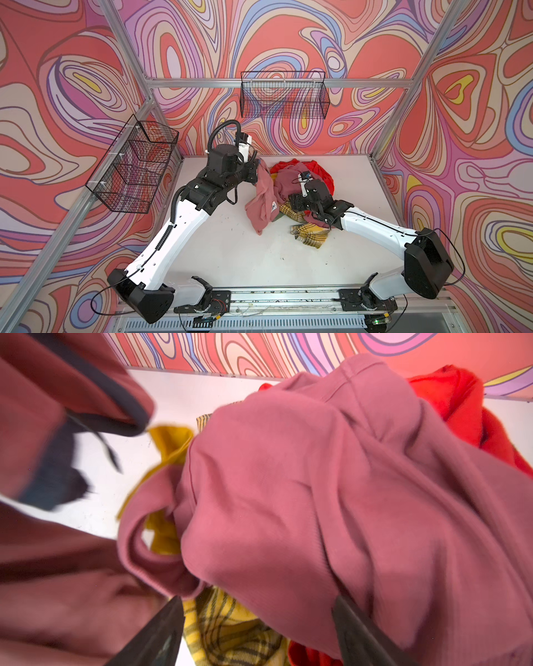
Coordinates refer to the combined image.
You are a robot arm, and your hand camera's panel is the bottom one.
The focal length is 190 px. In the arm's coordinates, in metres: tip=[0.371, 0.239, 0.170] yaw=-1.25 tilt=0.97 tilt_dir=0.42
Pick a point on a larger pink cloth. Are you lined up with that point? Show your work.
Larger pink cloth: at (287, 491)
Going straight down, the gripper lands at: (259, 604)
Error right in the picture ~ 0.023 m
Error up in the picture ~ 0.062 m
Picture right, in the arm's axes = (cos(yaw), sin(yaw)) = (cos(-1.25), sin(-1.25)) = (0.315, -0.949)
Picture up, in the arm's axes = (-sin(yaw), cos(yaw)) = (0.949, 0.315)
Move = error right * picture right + error up * picture up = 0.023 * (0.315, -0.949) + 0.062 * (0.949, 0.315) = (0.066, -0.002) m
Target = tip + move = (0.371, 0.239) + (0.066, -0.002) = (0.437, 0.237) m
Distance to move = sqrt(0.066**2 + (-0.002)**2) = 0.066 m
Lined up (within 0.02 m)? 0.066 >= 0.02, so no
